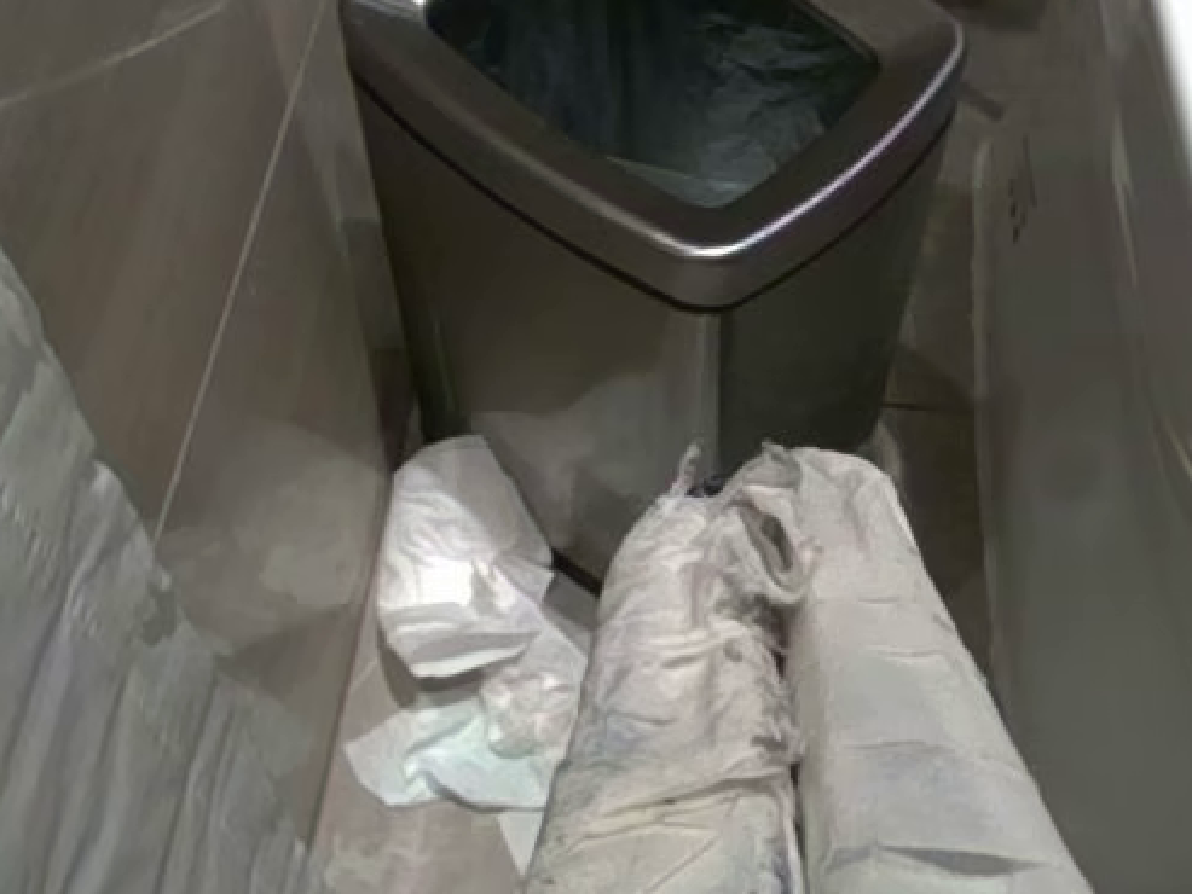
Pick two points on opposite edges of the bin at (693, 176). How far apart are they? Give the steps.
Real span: about 24.8 cm
Endpoints: (387, 242), (948, 122)
Span in the image = sqrt((948 - 387)^2 + (242 - 122)^2) = 574 px
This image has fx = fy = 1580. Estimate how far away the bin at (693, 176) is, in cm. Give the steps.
Depth = focal length * real span / span in the image = 1580 * 24.8 / 574 = 68.3 cm
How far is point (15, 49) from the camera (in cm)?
40.8
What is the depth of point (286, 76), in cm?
63.1
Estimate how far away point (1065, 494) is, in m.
0.801
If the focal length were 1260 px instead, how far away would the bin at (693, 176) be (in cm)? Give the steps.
Depth = focal length * real span / span in the image = 1260 * 24.8 / 574 = 54.4 cm
